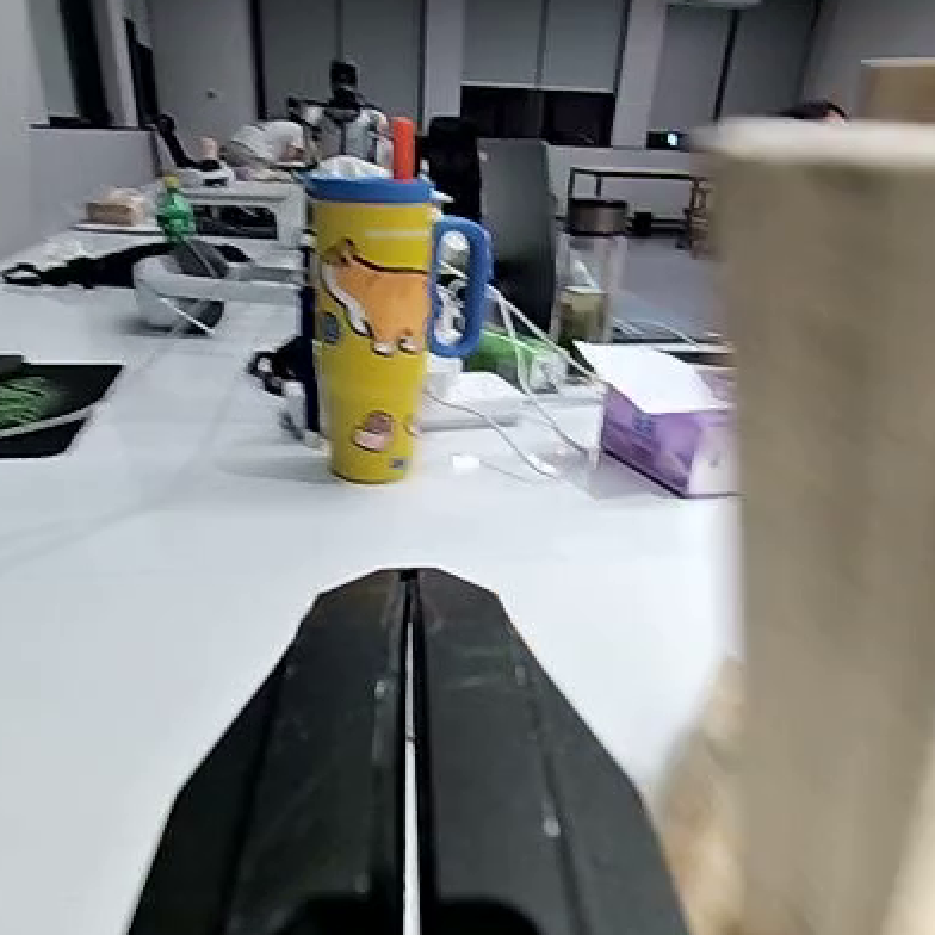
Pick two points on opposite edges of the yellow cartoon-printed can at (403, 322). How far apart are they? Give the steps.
Actual span ≈ 19.4 cm
Edges: (397, 181), (410, 462)
Span in the image = √((410 − 397)² + (462 − 181)²) = 281 px
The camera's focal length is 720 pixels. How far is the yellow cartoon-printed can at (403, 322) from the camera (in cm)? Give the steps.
Distance from the camera = focal length × actual span / span in the image = 720 × 19.4 / 281 = 49.7 cm
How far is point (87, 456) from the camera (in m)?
0.574
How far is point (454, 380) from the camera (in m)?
0.688
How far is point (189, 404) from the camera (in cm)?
69.9
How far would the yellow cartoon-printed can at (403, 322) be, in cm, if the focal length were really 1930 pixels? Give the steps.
Distance from the camera = focal length × actual span / span in the image = 1930 × 19.4 / 281 = 133.2 cm
